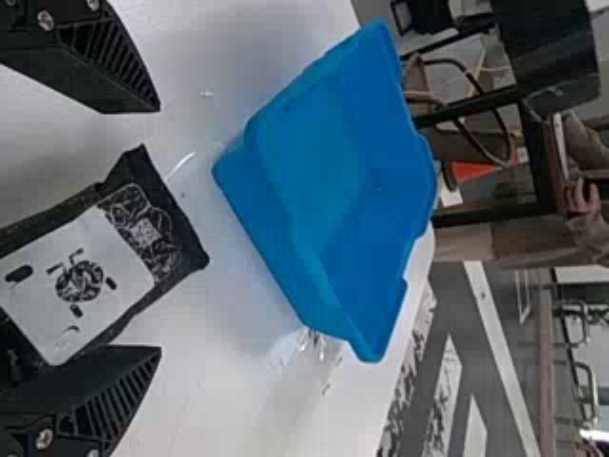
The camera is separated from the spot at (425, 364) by 103.6 inches.
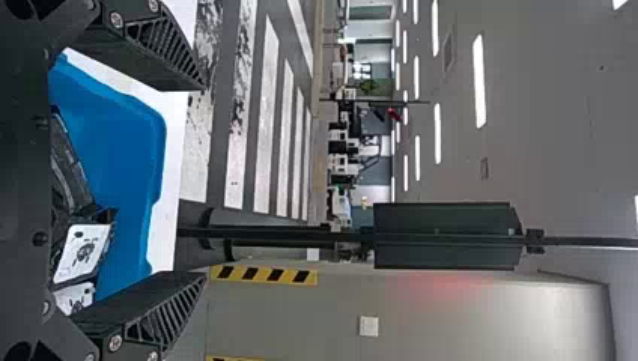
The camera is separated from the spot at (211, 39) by 94.1 inches.
